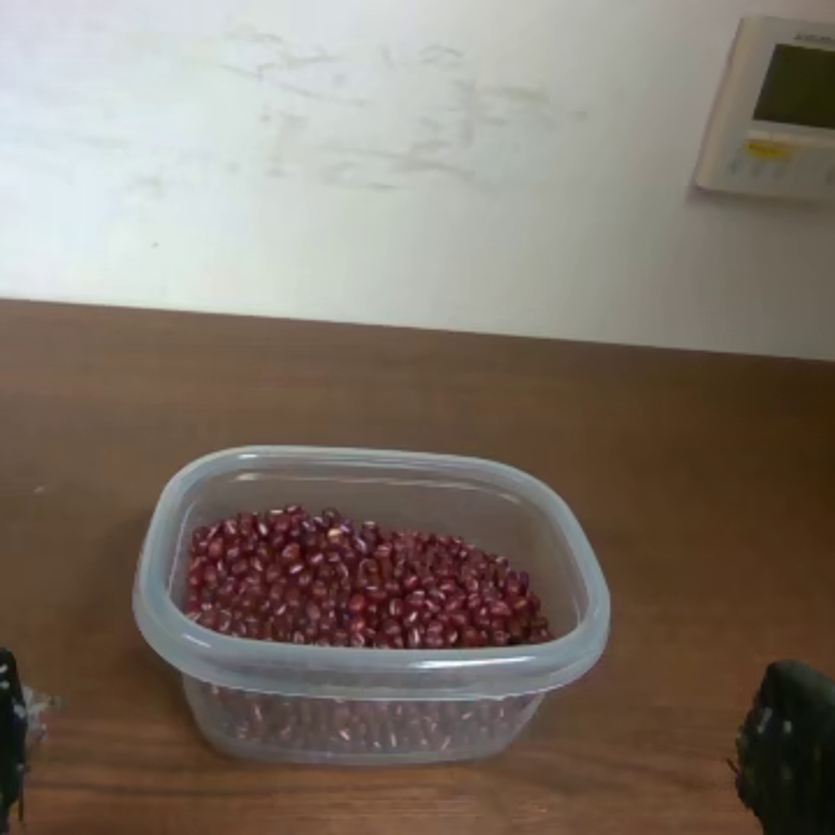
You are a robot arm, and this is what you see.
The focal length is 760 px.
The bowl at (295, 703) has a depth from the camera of 24 centimetres.
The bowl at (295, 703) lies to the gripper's left.
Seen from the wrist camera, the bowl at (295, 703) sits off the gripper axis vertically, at 11 centimetres down.
